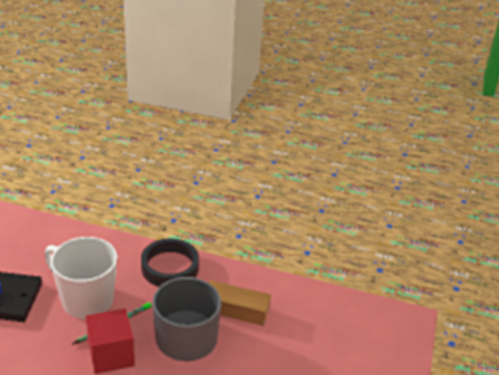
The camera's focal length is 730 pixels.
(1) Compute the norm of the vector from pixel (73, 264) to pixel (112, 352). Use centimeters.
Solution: 18.4
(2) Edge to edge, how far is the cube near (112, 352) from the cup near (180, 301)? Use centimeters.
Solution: 3.5
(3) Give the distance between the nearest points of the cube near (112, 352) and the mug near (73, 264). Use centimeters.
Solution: 4.0
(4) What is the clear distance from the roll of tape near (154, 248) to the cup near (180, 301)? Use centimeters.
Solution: 5.3
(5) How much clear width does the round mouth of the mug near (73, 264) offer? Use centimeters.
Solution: 9.1
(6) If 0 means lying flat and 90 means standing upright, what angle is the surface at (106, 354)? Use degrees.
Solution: 90
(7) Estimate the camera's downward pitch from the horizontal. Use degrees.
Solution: 37
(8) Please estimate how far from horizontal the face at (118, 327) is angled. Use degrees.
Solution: 0
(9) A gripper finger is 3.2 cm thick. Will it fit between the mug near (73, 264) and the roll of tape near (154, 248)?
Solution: yes
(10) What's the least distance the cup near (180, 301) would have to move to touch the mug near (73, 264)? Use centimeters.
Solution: 7.3
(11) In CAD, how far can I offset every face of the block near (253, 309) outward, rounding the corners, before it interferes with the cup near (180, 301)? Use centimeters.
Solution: 0.9
